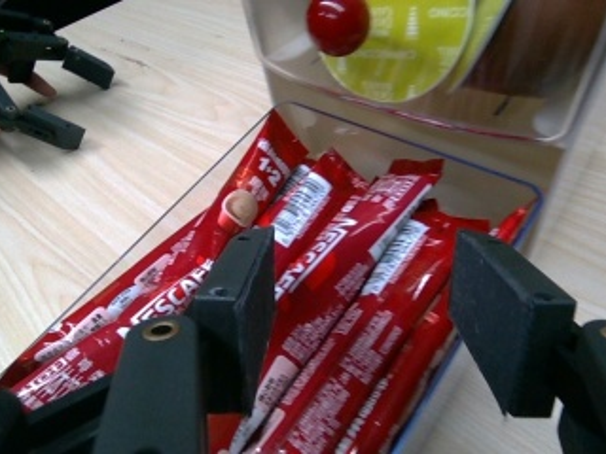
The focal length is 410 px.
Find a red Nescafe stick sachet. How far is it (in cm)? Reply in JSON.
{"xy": [319, 284], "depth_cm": 13.2}
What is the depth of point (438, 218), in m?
0.15
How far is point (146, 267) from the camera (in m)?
0.16
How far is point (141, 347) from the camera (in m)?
0.06
